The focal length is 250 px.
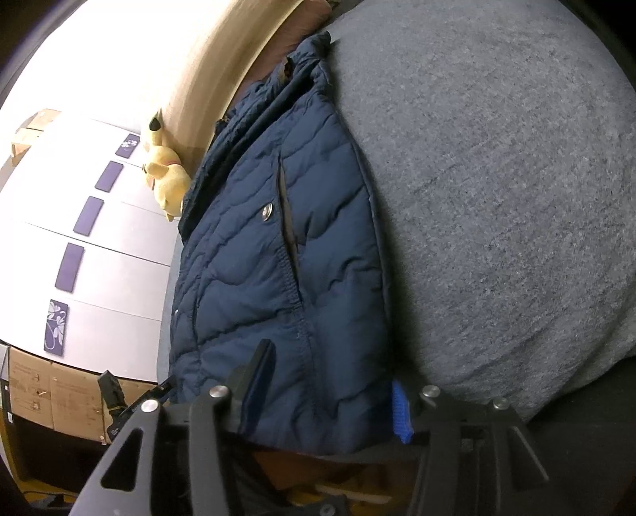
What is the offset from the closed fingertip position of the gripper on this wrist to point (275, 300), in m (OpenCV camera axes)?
(-0.033, -0.021, 0.042)

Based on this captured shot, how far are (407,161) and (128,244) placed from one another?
6.055 ft

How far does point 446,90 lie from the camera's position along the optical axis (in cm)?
11.6

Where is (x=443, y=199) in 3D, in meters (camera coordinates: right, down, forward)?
(0.066, -0.042, 0.114)

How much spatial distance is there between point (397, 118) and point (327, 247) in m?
0.115

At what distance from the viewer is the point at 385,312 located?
0.117m

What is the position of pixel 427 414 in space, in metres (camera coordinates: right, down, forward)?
(0.036, 0.045, 0.067)

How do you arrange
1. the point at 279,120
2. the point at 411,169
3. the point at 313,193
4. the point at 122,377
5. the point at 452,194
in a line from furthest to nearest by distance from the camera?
the point at 122,377 → the point at 279,120 → the point at 313,193 → the point at 411,169 → the point at 452,194

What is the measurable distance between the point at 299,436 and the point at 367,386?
2.34 inches

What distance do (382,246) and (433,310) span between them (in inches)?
1.70

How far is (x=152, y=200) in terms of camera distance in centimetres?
153.6

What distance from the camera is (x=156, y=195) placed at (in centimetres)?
71.0

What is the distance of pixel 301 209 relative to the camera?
171mm

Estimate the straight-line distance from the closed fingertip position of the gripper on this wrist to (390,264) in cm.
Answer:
5.8

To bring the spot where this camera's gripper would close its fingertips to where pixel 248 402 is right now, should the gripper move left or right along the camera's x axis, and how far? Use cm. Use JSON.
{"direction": "left", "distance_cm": 2.6}

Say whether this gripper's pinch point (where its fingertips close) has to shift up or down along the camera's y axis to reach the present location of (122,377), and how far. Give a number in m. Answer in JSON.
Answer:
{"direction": "down", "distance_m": 0.569}

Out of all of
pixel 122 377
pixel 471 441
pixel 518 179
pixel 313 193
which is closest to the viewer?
pixel 471 441

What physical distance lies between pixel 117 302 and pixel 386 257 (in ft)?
5.596

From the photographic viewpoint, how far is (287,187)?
19.7 centimetres

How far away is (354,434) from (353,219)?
0.380ft

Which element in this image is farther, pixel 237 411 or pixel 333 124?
pixel 333 124

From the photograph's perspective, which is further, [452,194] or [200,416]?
[452,194]

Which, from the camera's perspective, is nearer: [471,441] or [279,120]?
[471,441]

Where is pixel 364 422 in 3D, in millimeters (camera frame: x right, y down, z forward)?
(21, 67, 99)

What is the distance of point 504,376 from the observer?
74 mm

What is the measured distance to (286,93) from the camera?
0.894ft

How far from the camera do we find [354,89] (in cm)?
19.8
